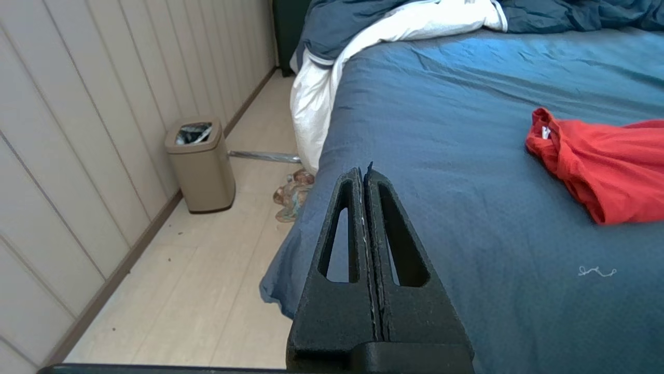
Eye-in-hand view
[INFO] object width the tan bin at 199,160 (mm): 180
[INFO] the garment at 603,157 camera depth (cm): 41
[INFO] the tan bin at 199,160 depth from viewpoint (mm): 1079
